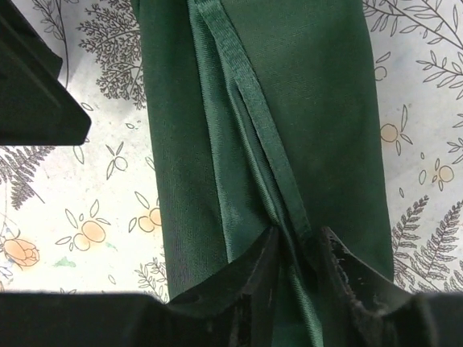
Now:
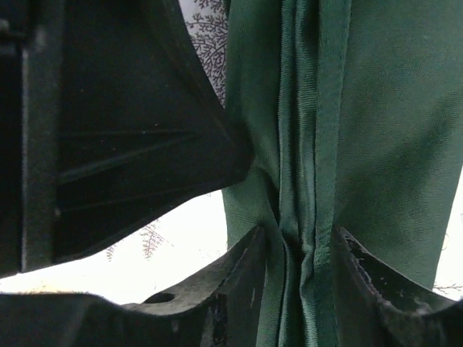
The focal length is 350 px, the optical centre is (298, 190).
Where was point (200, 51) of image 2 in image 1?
[93, 36]
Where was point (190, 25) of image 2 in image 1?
[88, 12]
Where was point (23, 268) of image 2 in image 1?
moved
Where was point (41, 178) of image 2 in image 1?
moved
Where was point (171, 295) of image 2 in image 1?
on the gripper
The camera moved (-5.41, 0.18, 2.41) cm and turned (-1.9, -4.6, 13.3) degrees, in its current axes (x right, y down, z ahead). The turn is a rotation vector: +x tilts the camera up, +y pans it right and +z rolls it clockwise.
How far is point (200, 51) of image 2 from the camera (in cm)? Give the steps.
In image 1: (93, 36)
Lens distortion: small
Corrected for the turn = (93, 36) rotated by (1.9, 4.6, -13.3) degrees = (97, 76)
Shift in x = 97 − 200 = -103 px
Pixels from centre = 97 − 298 = -201 px
Depth = (focal length × move right − pixels from centre × move ahead) / shift = (350 × (-5.41) − (-201) × 2.41) / (-103) = (-1893.5 − (-484.41)) / (-103) = -1409.09 / (-103) = 13.7 cm
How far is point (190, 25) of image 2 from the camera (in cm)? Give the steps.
In image 1: (88, 12)
Lens distortion: small
Corrected for the turn = (88, 12) rotated by (1.9, 4.6, -13.3) degrees = (87, 55)
Shift in x = 87 − 190 = -103 px
Pixels from centre = 87 − 298 = -211 px
Depth = (focal length × move right − pixels from centre × move ahead) / shift = (350 × (-5.41) − (-211) × 2.41) / (-103) = (-1893.5 − (-508.51)) / (-103) = -1384.99 / (-103) = 13.4 cm
